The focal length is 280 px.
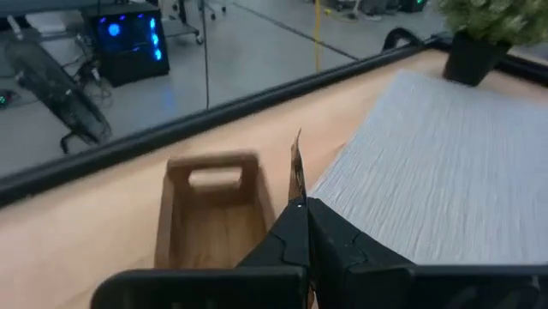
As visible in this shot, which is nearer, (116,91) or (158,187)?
(158,187)

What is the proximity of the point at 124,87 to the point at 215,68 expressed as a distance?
75.3 cm

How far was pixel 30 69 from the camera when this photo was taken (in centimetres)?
117.5

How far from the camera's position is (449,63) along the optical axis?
497mm

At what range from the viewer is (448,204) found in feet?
0.90

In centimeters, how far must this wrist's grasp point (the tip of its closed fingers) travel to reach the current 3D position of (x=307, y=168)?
18.8

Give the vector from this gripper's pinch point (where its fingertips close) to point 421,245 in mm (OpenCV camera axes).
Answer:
(113, 56, 125)

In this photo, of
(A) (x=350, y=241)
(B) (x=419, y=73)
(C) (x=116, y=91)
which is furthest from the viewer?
(C) (x=116, y=91)

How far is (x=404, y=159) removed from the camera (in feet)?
1.06

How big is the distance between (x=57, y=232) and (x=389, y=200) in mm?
288

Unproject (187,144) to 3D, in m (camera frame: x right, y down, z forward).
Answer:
(-0.099, -0.014, 0.307)

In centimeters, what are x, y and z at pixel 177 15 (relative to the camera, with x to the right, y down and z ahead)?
(-109.0, -157.1, 304.2)

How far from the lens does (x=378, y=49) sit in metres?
3.12

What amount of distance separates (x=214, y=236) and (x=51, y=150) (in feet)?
5.68

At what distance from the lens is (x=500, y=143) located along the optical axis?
1.189 ft

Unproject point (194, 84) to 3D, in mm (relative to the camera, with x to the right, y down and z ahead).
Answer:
(-642, -573, 2179)

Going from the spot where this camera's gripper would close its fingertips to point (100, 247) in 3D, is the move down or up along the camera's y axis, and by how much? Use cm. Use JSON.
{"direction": "down", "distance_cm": 4.9}

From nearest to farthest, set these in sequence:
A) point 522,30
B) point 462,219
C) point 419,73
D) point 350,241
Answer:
point 350,241 < point 462,219 < point 522,30 < point 419,73

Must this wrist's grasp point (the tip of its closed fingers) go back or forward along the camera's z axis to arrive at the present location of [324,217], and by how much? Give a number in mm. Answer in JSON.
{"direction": "back", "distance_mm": 24}

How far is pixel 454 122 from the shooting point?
0.40m

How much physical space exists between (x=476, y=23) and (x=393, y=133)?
8.74 inches

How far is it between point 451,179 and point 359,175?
0.10 metres

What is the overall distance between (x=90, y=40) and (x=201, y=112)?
2137mm

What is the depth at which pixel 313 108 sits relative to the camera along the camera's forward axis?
15.43 inches

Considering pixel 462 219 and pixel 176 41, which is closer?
pixel 462 219

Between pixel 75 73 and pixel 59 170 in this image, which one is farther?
pixel 75 73

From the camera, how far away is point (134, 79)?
6.987ft
